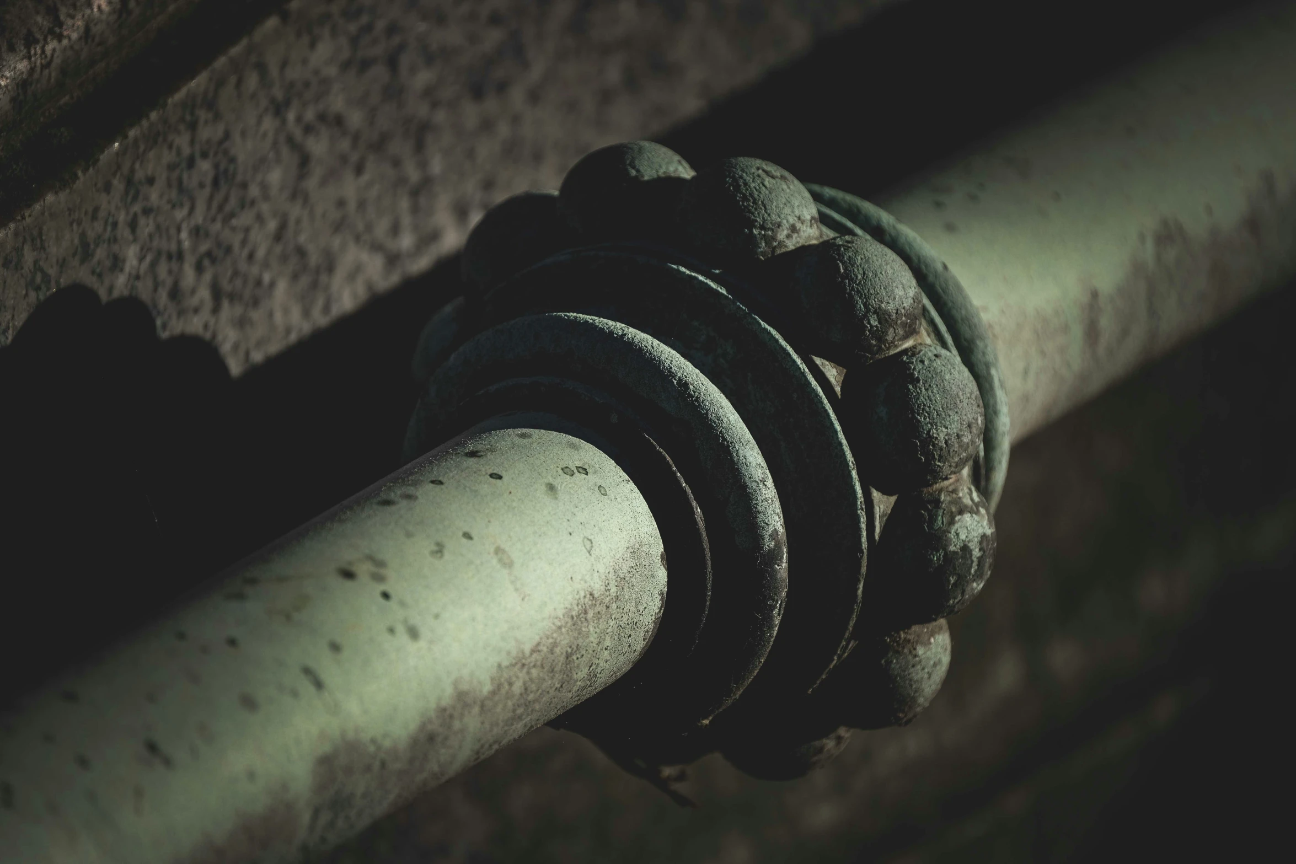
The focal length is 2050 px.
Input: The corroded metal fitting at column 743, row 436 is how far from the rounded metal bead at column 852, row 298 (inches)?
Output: 1.3 in.
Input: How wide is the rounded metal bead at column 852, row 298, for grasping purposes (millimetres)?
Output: 27 mm.
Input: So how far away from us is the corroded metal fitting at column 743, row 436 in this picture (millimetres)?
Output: 354 mm.
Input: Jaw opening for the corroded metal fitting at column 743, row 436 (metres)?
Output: 0.116 m.
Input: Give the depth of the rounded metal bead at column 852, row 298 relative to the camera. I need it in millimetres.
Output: 363 mm.
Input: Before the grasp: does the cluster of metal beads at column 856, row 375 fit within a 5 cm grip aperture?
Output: No.
